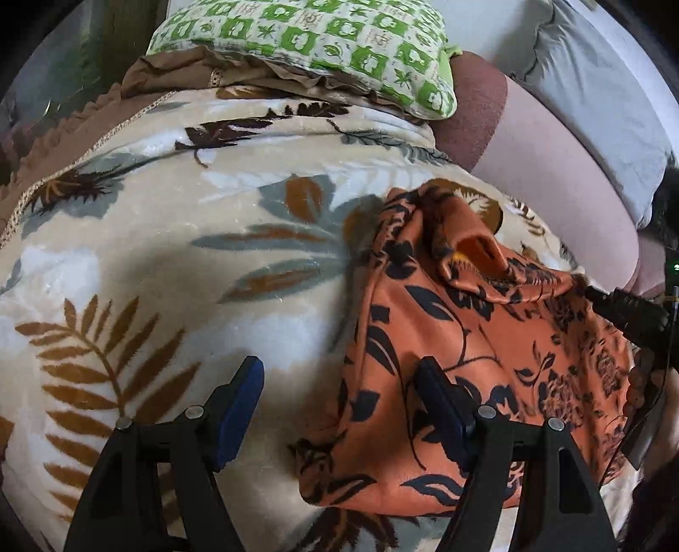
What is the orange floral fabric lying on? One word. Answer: Blanket
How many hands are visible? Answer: One hand
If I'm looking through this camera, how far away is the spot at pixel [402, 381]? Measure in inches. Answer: 4.3 inches
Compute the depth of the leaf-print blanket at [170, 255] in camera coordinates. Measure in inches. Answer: 5.3 inches
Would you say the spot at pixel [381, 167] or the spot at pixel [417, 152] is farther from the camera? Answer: The spot at pixel [417, 152]
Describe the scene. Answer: A piece of patterned fabric lies partly folded on a bed or similar soft surface, with pillows and cushions behind it. Black gripper jaws reach in from the bottom edge, and a hand holding a dark device is at the right.
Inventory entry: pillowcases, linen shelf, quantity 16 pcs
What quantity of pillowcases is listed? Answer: 16 pcs
